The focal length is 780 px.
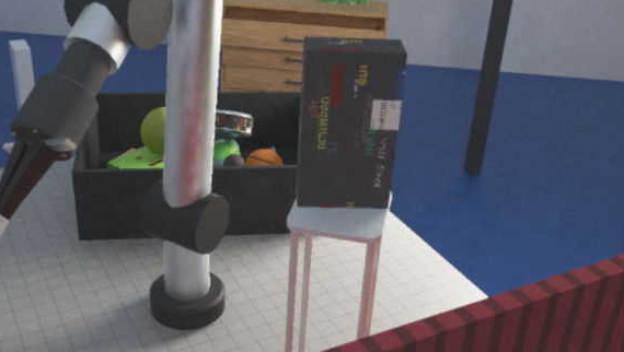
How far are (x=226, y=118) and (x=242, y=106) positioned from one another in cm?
15.9

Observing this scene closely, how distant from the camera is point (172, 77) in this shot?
898mm

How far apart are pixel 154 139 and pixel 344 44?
559mm

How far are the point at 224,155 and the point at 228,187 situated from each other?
0.413 ft

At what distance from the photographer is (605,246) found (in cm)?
266.7

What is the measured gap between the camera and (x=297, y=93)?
4.738 feet

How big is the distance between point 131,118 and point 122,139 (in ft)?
0.15

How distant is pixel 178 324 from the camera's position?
1011mm

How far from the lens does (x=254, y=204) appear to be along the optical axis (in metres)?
1.21

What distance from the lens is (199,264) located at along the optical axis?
1.00 m

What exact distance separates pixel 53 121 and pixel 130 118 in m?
0.71

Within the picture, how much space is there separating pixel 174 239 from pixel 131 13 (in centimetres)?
30.6

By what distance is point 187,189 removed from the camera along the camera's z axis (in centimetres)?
94.5

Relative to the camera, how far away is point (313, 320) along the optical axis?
1.05 metres

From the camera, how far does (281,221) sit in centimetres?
122.8

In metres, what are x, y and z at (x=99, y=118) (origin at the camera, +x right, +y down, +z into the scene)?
(-0.387, -0.104, 1.408)

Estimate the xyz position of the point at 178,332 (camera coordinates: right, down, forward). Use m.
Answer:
(-0.175, 0.206, 1.016)

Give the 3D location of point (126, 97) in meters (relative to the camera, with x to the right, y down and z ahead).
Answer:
(-0.334, -0.141, 1.397)
